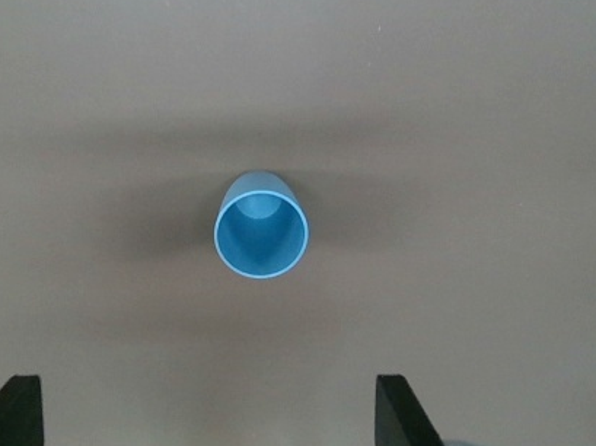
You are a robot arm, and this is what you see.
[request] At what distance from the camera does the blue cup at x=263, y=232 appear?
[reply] 55.3 cm
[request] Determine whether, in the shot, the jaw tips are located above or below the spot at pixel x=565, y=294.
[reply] below
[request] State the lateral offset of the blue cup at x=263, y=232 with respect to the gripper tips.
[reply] right by 2.6 cm
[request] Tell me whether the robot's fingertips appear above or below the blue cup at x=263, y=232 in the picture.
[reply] below
